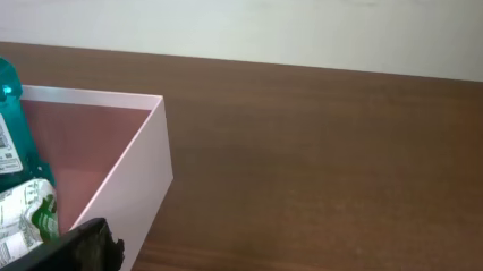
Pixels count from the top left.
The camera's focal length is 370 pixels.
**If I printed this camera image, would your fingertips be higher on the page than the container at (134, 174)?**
no

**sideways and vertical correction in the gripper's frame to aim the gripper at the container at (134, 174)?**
left: 11.2cm, down: 8.5cm

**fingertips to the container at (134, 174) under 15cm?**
no

